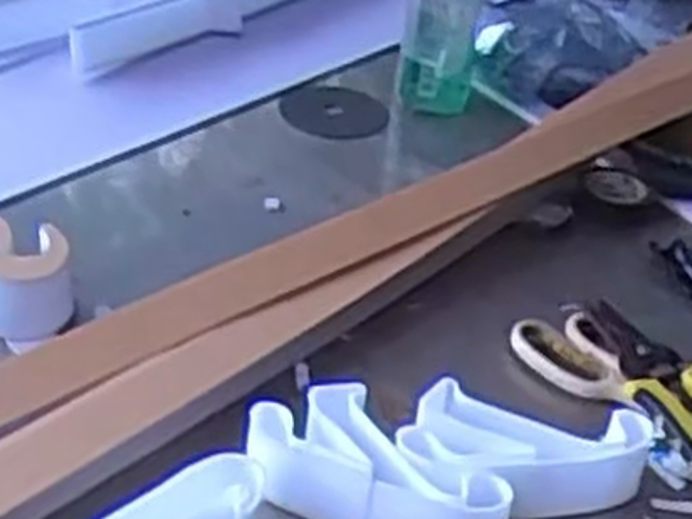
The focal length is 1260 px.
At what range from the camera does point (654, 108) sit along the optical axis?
39.84 inches

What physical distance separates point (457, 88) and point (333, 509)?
49.9 centimetres

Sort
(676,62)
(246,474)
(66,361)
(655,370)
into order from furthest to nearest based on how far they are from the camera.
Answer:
(676,62), (655,370), (66,361), (246,474)

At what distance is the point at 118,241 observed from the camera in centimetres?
86.1

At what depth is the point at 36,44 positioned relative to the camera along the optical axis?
3.348 ft

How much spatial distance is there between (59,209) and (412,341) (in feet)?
0.834

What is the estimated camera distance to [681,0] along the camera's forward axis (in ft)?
4.326

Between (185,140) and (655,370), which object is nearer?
(655,370)

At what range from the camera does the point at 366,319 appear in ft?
2.629

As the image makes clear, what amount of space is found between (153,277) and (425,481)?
1.055 ft

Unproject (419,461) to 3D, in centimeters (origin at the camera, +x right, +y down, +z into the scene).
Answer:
(3.7, 10.2, 63.6)

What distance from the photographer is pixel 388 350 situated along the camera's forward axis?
0.795m

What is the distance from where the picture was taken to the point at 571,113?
0.960 meters

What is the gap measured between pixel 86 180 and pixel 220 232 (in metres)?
0.100

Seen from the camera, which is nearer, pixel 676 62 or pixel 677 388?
pixel 677 388

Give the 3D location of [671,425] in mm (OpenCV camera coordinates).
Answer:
(188, 96, 730)

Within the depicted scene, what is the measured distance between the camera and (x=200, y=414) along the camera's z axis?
700 millimetres

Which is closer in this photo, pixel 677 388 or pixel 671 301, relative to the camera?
pixel 677 388

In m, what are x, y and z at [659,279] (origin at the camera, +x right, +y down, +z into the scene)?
(0.220, 0.014, 0.888)

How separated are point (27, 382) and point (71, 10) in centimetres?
45.1

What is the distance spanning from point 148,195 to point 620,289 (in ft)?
1.099

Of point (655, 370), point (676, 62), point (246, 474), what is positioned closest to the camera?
point (246, 474)

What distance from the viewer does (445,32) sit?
1029 millimetres
